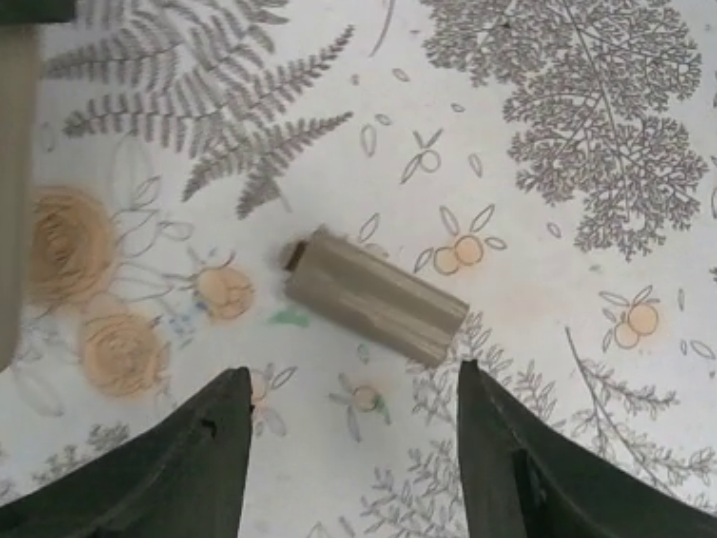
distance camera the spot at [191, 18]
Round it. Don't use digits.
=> twenty-five centimetres
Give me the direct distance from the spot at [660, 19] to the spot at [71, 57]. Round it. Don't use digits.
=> nineteen centimetres
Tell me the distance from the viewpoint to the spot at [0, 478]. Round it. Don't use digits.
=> twenty-four centimetres
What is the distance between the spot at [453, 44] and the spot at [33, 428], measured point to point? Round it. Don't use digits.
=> nineteen centimetres
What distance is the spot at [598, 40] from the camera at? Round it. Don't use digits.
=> twenty-four centimetres
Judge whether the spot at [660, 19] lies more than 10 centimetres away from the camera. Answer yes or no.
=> yes
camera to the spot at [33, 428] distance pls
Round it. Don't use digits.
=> twenty-four centimetres
